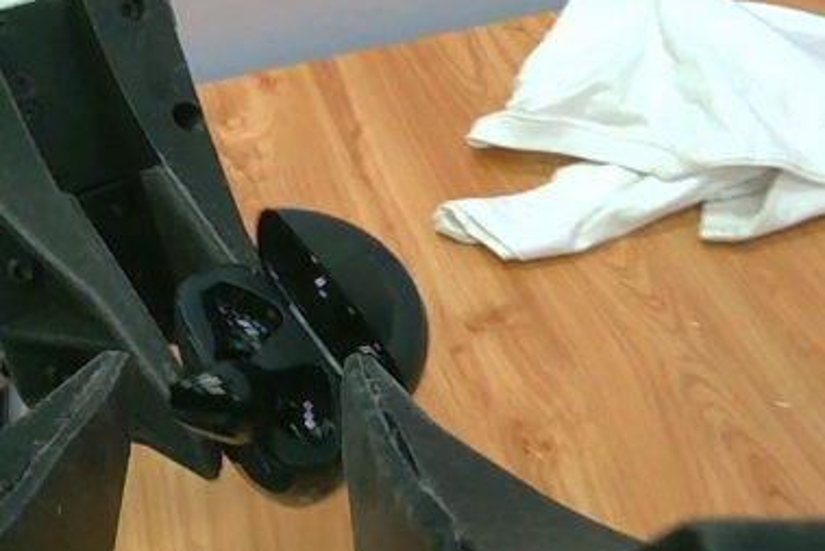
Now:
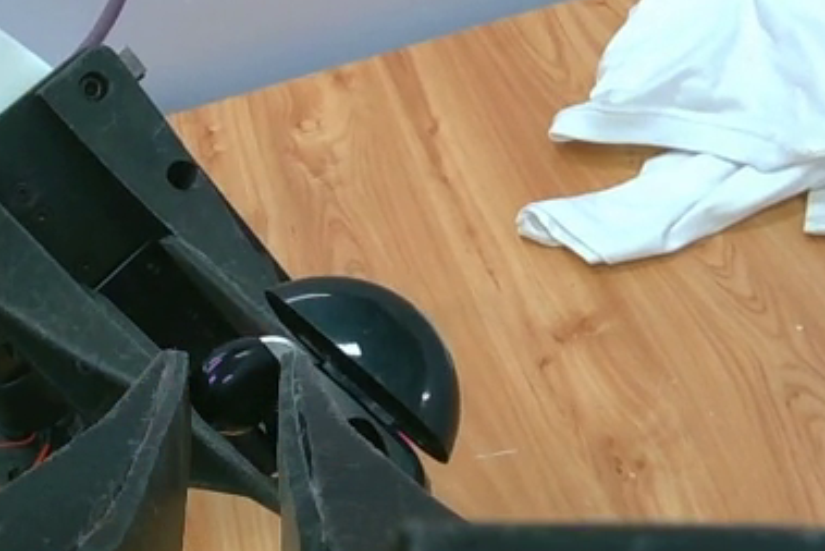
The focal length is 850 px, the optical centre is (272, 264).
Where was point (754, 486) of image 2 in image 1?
[652, 467]
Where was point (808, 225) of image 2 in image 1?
[703, 232]
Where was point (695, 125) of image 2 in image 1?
[603, 136]
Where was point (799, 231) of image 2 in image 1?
[696, 238]
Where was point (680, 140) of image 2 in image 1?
[589, 150]
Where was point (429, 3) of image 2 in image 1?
[357, 17]
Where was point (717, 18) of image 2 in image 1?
[625, 41]
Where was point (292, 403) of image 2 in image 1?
on the gripper
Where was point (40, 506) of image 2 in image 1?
on the gripper
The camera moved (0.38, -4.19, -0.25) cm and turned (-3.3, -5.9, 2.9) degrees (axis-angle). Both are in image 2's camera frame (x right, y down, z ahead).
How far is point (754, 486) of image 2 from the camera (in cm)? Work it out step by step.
In image 1: (652, 467)
Lens distortion: small
Without the rotation = (652, 467) rotated by (3.3, 5.9, -2.9) degrees = (766, 403)
Parallax in y = 403 - 486 = -83 px
Pixels from centre = 403 - 264 = 139 px
Depth = (focal length * move down - pixels from centre * move ahead) / parallax = (850 * (-4.19) - 139 * (-0.25)) / (-83) = (-3561.5 - (-34.75)) / (-83) = -3526.75 / (-83) = 42.5 cm
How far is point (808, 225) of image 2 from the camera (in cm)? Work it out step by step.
In image 1: (703, 232)
Lens distortion: small
Without the rotation = (703, 232) rotated by (3.3, 5.9, -2.9) degrees = (818, 154)
Parallax in y = 154 - 225 = -71 px
Pixels from centre = 154 - 264 = -110 px
Depth = (focal length * move down - pixels from centre * move ahead) / parallax = (850 * (-4.19) - (-110) * (-0.25)) / (-71) = (-3561.5 - 27.5) / (-71) = -3589 / (-71) = 50.5 cm
